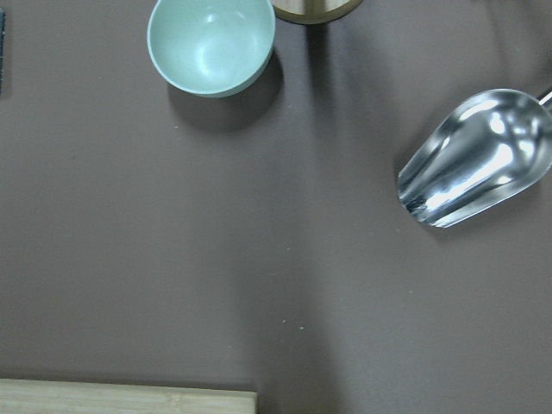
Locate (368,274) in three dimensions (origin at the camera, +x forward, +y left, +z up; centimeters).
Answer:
(41.7, -9.6, -7.2)

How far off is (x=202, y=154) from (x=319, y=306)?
21.4 centimetres

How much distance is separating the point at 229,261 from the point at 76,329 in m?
0.199

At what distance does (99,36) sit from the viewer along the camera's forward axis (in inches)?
19.38

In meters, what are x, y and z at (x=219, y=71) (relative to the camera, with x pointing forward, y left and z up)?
(0.457, 0.066, 0.154)

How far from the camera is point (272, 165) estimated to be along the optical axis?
44.4 centimetres

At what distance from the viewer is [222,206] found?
0.448 m

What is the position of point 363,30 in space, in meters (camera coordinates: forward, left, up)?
(0.443, -0.096, 0.195)

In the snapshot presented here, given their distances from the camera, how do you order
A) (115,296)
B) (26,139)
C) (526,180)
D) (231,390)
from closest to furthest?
(526,180)
(231,390)
(115,296)
(26,139)

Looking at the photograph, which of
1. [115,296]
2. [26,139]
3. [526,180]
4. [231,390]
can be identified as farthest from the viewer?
[26,139]

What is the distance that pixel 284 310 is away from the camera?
1.400 feet

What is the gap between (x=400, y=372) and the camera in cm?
40.3

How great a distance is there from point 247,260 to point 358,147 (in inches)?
6.77

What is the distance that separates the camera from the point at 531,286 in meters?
0.392

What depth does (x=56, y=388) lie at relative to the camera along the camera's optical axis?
17.51 inches

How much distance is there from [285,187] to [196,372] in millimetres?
224

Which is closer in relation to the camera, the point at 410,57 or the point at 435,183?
the point at 435,183

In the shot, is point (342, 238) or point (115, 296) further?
point (115, 296)

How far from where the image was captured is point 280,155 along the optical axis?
44.3cm

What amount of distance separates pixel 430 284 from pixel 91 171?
40.3 centimetres

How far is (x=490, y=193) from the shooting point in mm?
380

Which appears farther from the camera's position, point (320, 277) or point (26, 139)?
point (26, 139)

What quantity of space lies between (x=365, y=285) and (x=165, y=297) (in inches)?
8.69
